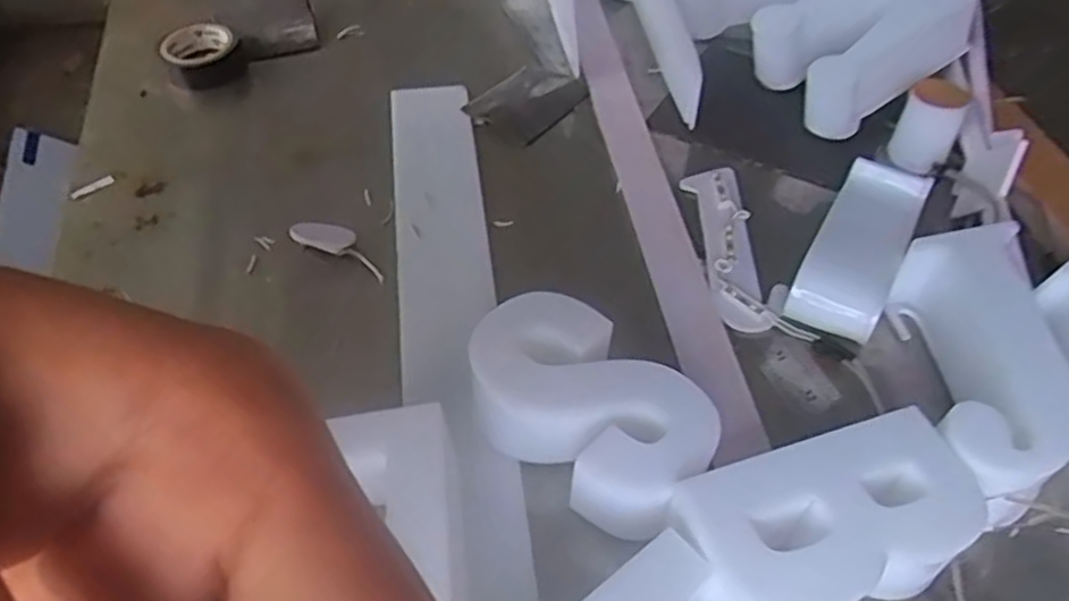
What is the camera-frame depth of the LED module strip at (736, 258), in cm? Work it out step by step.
Opposite edges: (705, 171), (754, 333)
True size parallel to the image plane ≈ 9.4 cm
Size in pixels = sqrt((754 - 705)^2 + (333 - 171)^2) = 169 px
Focal length ≈ 800 px
Distance from the camera = focal length * true size / size in pixels = 800 * 9.4 / 169 = 44.5 cm
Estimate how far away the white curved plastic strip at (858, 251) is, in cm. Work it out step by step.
Opposite edges: (890, 166), (824, 331)
True size parallel to the image plane ≈ 9.3 cm
Size in pixels = sqrt((890 - 824)^2 + (331 - 166)^2) = 178 px
Distance from the camera = focal length * true size / size in pixels = 800 * 9.3 / 178 = 41.8 cm
